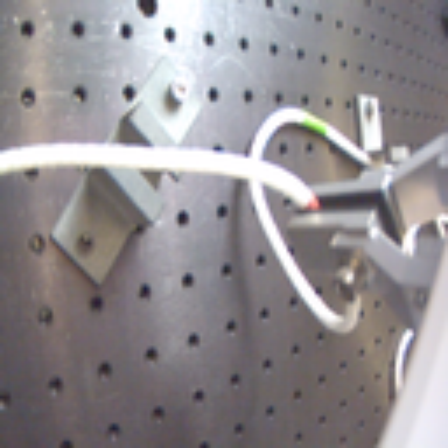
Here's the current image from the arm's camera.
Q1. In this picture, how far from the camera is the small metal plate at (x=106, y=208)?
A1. About 16.0 cm from the camera.

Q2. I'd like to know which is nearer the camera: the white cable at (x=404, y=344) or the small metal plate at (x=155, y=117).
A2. The small metal plate, I think.

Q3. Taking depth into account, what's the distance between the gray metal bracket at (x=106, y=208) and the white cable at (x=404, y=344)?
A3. Straight line: 28.1 cm.

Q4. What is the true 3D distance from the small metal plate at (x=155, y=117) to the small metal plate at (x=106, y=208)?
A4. 3.9 cm

